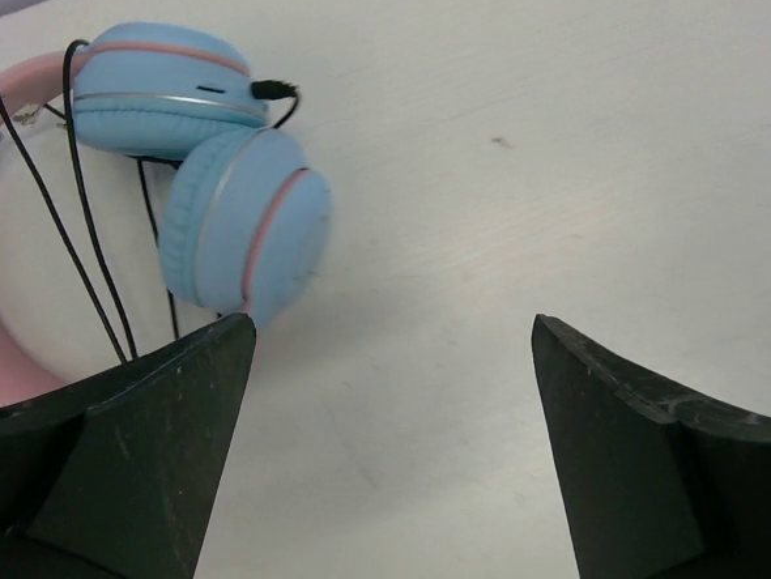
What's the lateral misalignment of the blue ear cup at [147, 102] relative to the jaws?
Left: 0.104 meters.
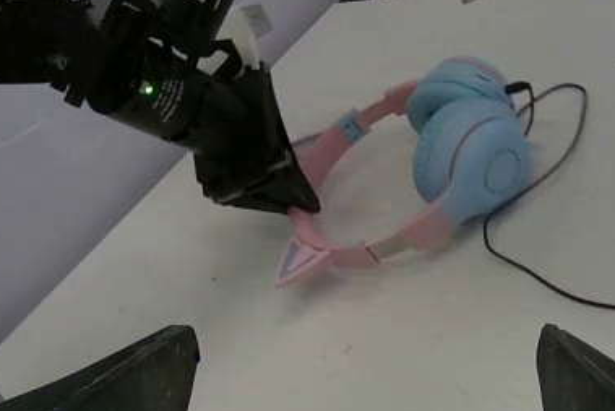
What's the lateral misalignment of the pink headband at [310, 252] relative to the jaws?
Left: 0.058 meters.
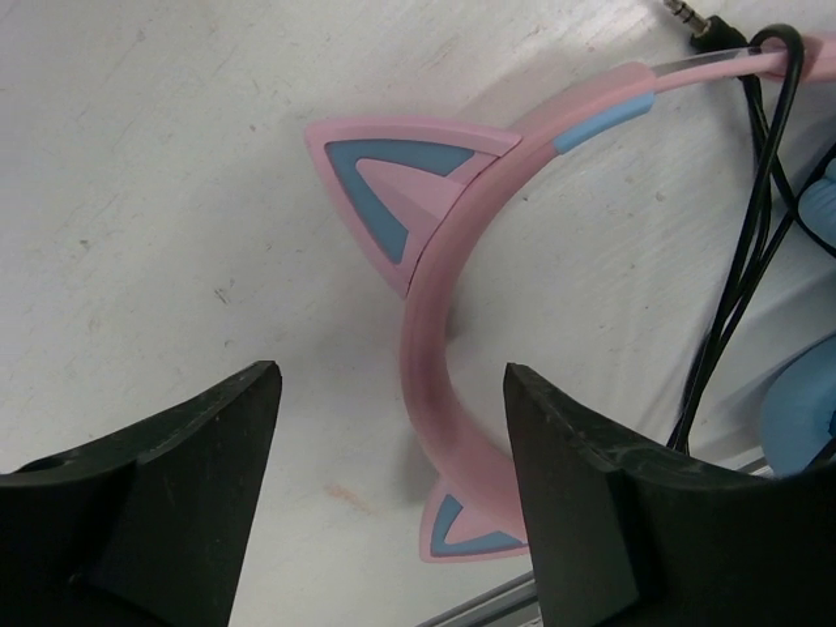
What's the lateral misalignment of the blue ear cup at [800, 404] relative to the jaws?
Right: 0.144 meters.
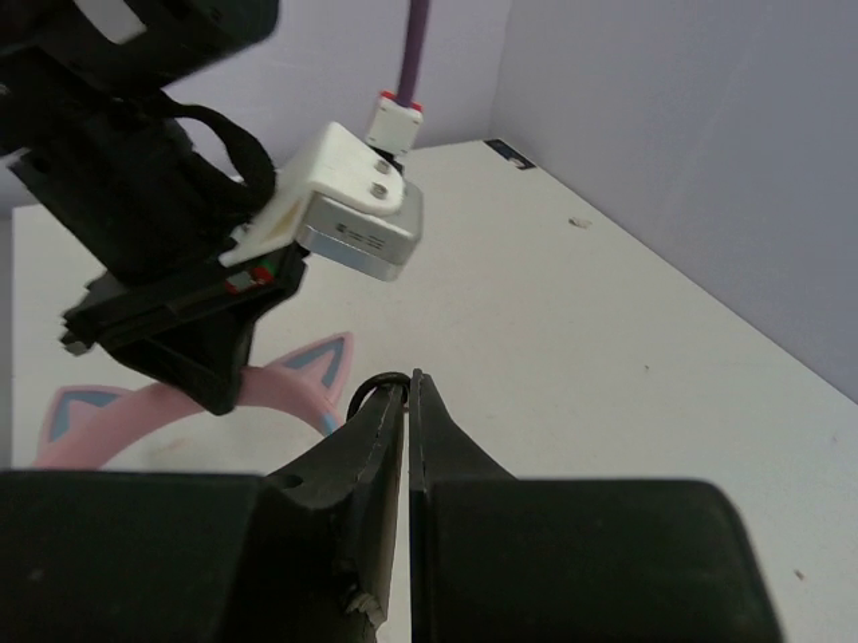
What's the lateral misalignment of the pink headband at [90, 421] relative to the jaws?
Left: 0.176 meters.
